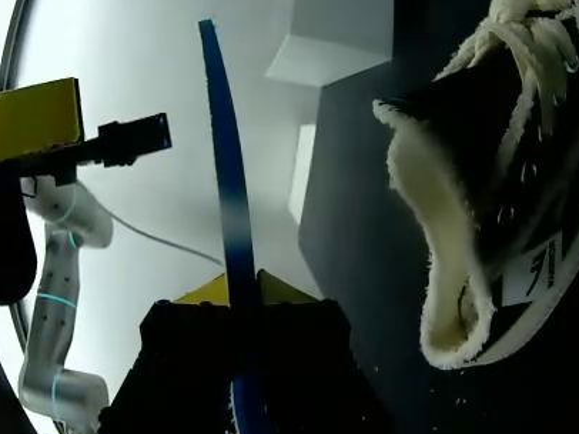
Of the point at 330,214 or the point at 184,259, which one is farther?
the point at 184,259

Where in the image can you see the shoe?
(531, 172)

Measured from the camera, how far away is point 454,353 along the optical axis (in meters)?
0.147

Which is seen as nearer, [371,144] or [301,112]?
[371,144]

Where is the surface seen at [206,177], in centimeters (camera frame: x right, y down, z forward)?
(-42.7, -19.8, 149.5)

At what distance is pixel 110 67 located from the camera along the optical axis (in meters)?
1.210

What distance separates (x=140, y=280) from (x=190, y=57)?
4.119ft

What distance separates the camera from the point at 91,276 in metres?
1.480

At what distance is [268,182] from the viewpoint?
157.9cm

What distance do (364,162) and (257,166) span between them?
116.5 centimetres

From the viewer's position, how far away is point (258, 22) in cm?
130.9

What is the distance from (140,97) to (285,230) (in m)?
1.055

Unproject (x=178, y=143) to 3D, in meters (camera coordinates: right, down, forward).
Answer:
(-0.555, -0.364, 1.414)

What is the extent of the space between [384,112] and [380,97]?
307 millimetres

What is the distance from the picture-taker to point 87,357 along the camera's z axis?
164.1 cm

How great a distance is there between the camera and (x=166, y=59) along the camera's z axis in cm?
127.2

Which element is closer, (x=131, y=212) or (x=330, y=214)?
(x=330, y=214)

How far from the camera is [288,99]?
4.816 feet
